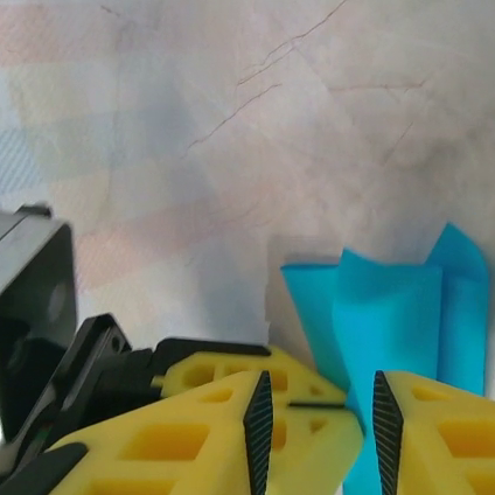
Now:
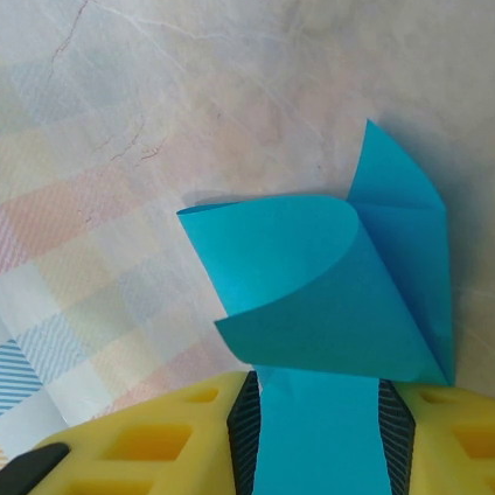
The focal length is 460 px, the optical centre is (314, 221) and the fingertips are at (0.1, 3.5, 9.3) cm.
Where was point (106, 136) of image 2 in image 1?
[224, 205]
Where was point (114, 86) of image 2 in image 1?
[240, 173]
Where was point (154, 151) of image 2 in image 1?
[265, 221]
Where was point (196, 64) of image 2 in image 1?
[312, 171]
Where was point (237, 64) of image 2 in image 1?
[344, 177]
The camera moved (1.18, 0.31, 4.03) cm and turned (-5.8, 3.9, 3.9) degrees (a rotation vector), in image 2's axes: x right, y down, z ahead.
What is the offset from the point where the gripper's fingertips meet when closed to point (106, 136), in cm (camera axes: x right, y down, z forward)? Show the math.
In image 1: (224, 205)
Lens distortion: small
Without the rotation = (224, 205) rotated by (5.8, -3.9, -3.9) degrees = (188, 165)
Parallax in x = 188 − 106 = 82 px
Pixels from centre = 188 − 314 = -126 px
Depth = (focal length × move right − pixels from centre × move ahead) / parallax = (460 × 1.18 − (-126) × 4.03) / 82 = (542.8 − (-507.78)) / 82 = 1050.58 / 82 = 12.8 cm
Right of the camera = (x − centre x) × depth / focal length = (106 − 314) × 12.8 / 460 = -5.8 cm
Down from the camera = (y − centre y) × depth / focal length = (136 − 221) × 12.8 / 460 = -2.4 cm
From the fingertips = (right, down, depth) − fingertips = (-5.8, -2.4, 12.8) − (0.1, 3.5, 9.3) = (-5.9, -5.9, 3.5) cm
If I closed now, would that point be between the fingertips? no
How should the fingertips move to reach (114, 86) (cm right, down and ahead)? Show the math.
In image 1: (240, 173)
Lens distortion: small
Without the rotation = (240, 173) rotated by (5.8, -3.9, -3.9) degrees = (201, 131)
Parallax in x = 201 − 114 = 87 px
Pixels from centre = 201 − 314 = -113 px
Depth = (focal length × move right − pixels from centre × move ahead) / parallax = (460 × 1.18 − (-113) × 4.03) / 87 = (542.8 − (-455.39)) / 87 = 998.19 / 87 = 11.5 cm
Right of the camera = (x − centre x) × depth / focal length = (114 − 314) × 11.5 / 460 = -5.0 cm
Down from the camera = (y − centre y) × depth / focal length = (86 − 221) × 11.5 / 460 = -3.4 cm
From the fingertips = (right, down, depth) − fingertips = (-5.0, -3.4, 11.5) − (0.1, 3.5, 9.3) = (-5.1, -6.9, 2.2) cm
If I closed now, would that point be between the fingertips? no
